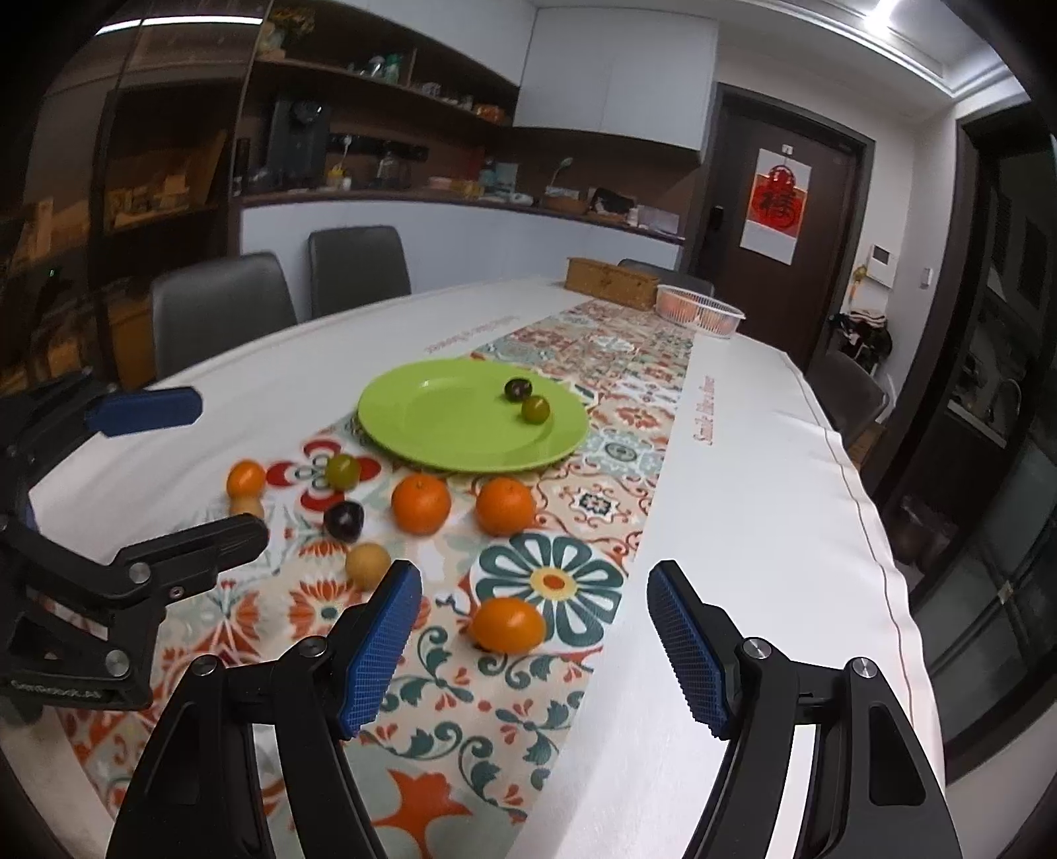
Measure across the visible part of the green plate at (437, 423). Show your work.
True size ≈ 22.0 cm
Edges: (359, 399), (588, 435)
Size in pixels = sqrt((588 - 359)^2 + (435 - 399)^2) = 232 px
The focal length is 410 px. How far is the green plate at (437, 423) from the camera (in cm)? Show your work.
Depth = focal length * true size / size in pixels = 410 * 22.0 / 232 = 38.9 cm
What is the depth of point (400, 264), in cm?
123.4
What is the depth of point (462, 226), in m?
1.59
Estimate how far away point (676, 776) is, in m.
0.15
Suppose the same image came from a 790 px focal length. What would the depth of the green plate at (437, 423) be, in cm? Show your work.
Depth = focal length * true size / size in pixels = 790 * 22.0 / 232 = 74.9 cm
